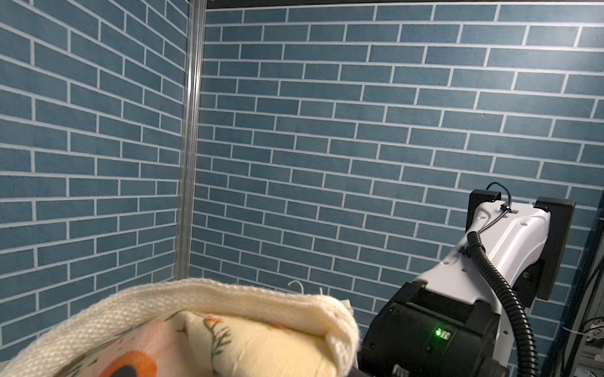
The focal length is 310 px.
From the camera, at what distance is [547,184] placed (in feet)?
2.338

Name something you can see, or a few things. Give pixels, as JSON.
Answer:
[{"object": "bag", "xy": [190, 371]}]

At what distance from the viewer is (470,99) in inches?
29.64

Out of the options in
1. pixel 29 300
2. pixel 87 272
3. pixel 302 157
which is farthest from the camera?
pixel 302 157

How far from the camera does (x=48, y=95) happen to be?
0.548 meters

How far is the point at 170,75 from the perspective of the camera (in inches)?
33.51

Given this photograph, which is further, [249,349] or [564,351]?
[564,351]

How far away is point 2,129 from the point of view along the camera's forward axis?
481mm

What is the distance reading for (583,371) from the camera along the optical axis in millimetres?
871

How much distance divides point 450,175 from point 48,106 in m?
0.838

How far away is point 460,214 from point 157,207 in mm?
790

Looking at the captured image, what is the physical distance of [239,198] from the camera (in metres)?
0.895

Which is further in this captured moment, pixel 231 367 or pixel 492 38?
pixel 492 38

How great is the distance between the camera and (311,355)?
7.9cm

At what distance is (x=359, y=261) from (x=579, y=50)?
2.013ft

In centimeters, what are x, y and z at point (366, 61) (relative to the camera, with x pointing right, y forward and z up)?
(15.4, 80.8, 28.0)

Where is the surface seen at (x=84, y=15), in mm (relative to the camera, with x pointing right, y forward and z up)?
(-411, 607, 298)

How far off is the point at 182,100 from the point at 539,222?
869 mm
